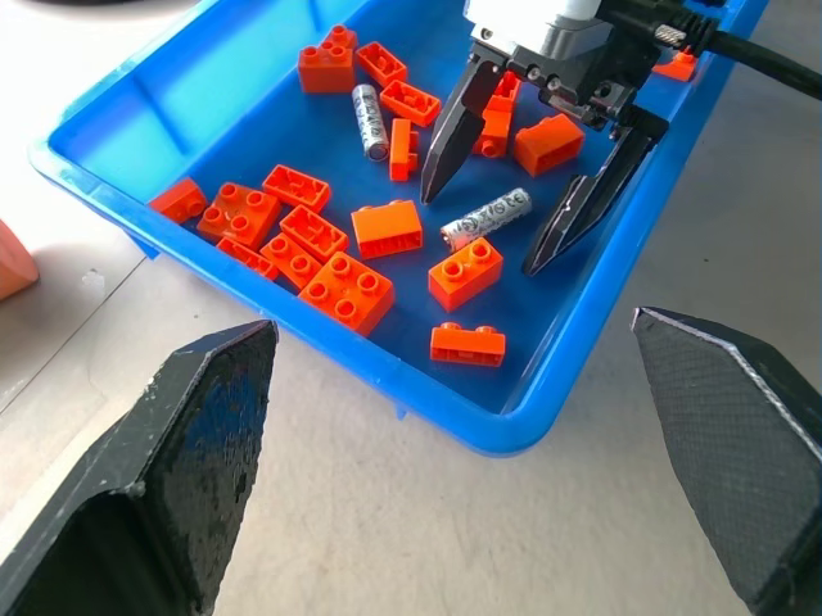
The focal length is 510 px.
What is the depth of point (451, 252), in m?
0.235
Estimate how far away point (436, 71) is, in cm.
28.9
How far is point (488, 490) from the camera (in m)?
0.197
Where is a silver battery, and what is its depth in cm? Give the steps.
Position in the image: (495, 214)
Edge pixels: (446, 240), (530, 196)
Apparent span = √((530 - 446)² + (240 - 196)²) = 95 px
Actual span ≈ 4.5 cm
Depth = focal length · actual span / apparent span = 510 · 4.5 / 95 = 24.2 cm
